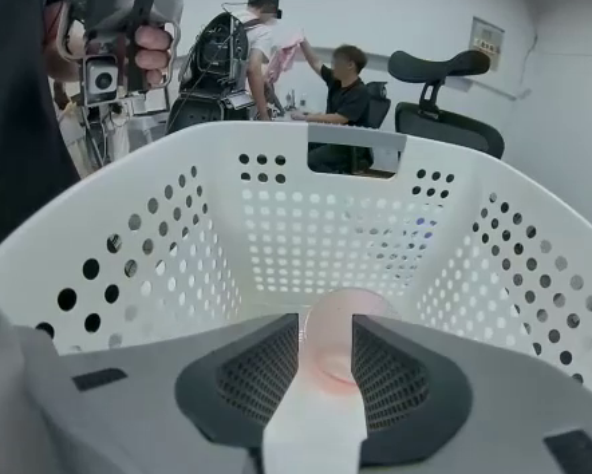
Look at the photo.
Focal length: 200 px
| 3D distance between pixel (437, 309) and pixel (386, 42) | 2632 millimeters |
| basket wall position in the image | (340, 216) |
